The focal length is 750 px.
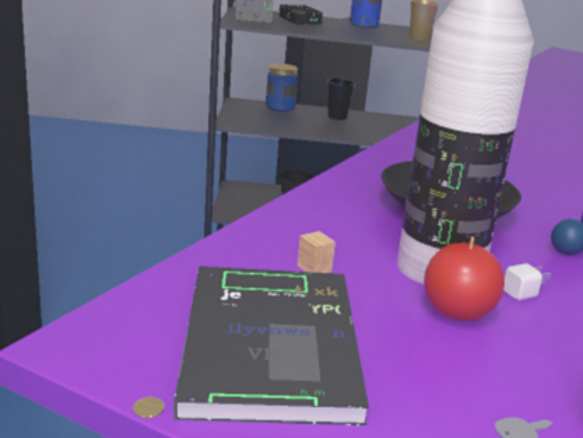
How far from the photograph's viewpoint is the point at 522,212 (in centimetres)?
89.8

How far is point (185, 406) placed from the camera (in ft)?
1.67

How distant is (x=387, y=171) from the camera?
89.4 centimetres

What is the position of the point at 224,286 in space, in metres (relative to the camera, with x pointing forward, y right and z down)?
(0.647, -0.056, 0.057)

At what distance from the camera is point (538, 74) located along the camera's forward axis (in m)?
1.65

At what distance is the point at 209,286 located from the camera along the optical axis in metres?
0.65

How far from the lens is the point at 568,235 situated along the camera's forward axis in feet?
2.54

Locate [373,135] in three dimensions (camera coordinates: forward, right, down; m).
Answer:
(1.819, 0.201, -0.204)

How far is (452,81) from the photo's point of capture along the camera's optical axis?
634mm

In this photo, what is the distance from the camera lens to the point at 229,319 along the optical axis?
23.59 inches

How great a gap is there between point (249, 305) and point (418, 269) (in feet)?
0.59

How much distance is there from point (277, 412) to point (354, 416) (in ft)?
0.17

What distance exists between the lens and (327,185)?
0.92m

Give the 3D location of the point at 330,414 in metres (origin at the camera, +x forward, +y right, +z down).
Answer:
(0.514, 0.027, 0.134)

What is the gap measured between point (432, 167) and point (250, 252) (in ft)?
0.65
